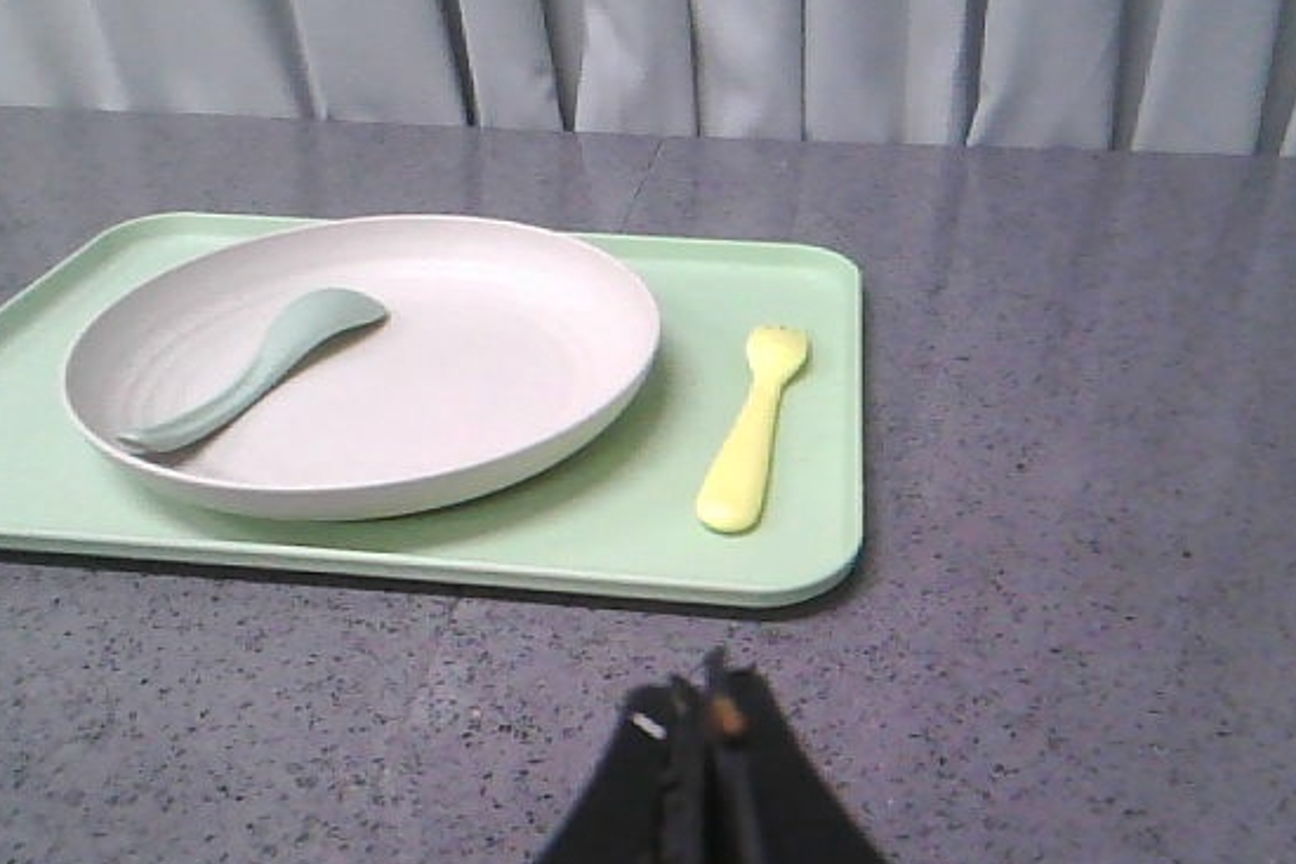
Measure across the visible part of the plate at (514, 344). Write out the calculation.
Real size ≈ 21.5 cm
Edge pixels: (67, 401), (657, 336)
Size in the image = √((657 − 67)² + (401 − 336)²) = 594 px
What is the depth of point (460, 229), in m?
0.55
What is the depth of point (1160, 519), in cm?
40.9
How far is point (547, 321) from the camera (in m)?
0.51
